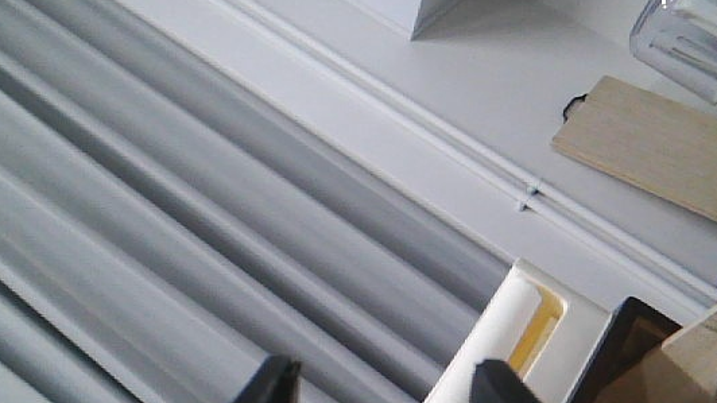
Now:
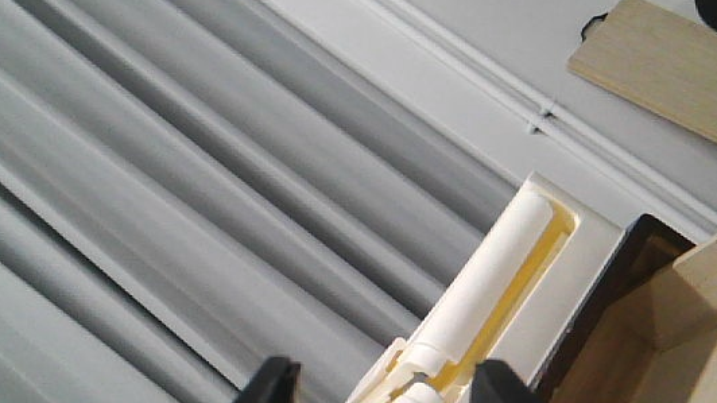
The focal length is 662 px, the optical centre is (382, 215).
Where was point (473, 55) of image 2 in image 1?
[461, 139]
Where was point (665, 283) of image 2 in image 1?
[655, 365]
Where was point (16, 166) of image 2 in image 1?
[16, 263]
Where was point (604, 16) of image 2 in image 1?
[584, 97]
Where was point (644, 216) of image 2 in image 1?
[630, 299]
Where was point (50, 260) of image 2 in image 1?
[48, 357]
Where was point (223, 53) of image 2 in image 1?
[219, 145]
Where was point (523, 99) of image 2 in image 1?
[510, 177]
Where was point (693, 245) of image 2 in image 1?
[679, 327]
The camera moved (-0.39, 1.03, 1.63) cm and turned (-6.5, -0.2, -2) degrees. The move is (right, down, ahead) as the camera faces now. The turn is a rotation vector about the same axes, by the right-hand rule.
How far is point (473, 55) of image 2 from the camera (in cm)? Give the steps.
Match in image 1: (461, 139)
Lens distortion: small
Without the rotation = (461, 139) rotated by (6.5, 0.2, 2) degrees = (469, 64)
Shift in y = 64 - 55 = 9 px, too small to triangulate
Depth ≈ 118.3 cm
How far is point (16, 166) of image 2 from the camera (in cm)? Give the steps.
Match in image 1: (16, 263)
Lens distortion: small
Without the rotation = (16, 263) rotated by (6.5, 0.2, 2) degrees = (19, 175)
Shift in y = 175 - 166 = 9 px, too small to triangulate
Depth ≈ 94.0 cm
